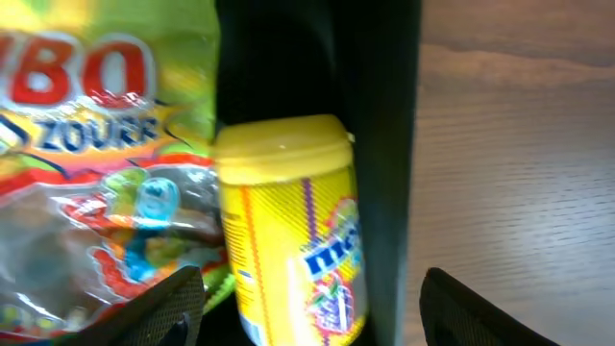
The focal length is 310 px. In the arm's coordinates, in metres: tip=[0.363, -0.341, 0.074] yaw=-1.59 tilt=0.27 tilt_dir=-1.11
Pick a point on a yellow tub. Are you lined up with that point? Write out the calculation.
Yellow tub: pixel (289, 241)
Where the gripper would land: (294, 246)
Error right in the image ≈ -0.001 m
Error up in the image ≈ 0.002 m
Image right, in the arm's axes = (cos(yaw), sin(yaw)) = (cos(-1.59), sin(-1.59)) = (-0.019, -1.000)
Image up, in the arm's axes = (-sin(yaw), cos(yaw)) = (1.000, -0.019)
Move = error right * image right + error up * image up = -0.001 * (-0.019, -1.000) + 0.002 * (1.000, -0.019) = (0.002, 0.001) m
Target = tip + move = (0.363, -0.341) + (0.002, 0.001) = (0.365, -0.340) m
Length of the move = sqrt(0.002^2 + 0.001^2) = 0.002 m
Lined up (within 0.02 m)? 0.002 < 0.02, so yes
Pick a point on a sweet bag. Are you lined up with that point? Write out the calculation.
Sweet bag: pixel (107, 193)
Where the gripper would land: (294, 246)
Error right in the image ≈ -0.072 m
Error up in the image ≈ 0.012 m
Image right, in the arm's axes = (cos(yaw), sin(yaw)) = (cos(-1.59), sin(-1.59)) = (-0.019, -1.000)
Image up, in the arm's axes = (-sin(yaw), cos(yaw)) = (1.000, -0.019)
Move = error right * image right + error up * image up = -0.072 * (-0.019, -1.000) + 0.012 * (1.000, -0.019) = (0.013, 0.072) m
Target = tip + move = (0.363, -0.341) + (0.013, 0.072) = (0.376, -0.269) m
Length of the move = sqrt(0.013^2 + 0.072^2) = 0.073 m
Lined up (within 0.02 m)? 0.073 >= 0.02, so no
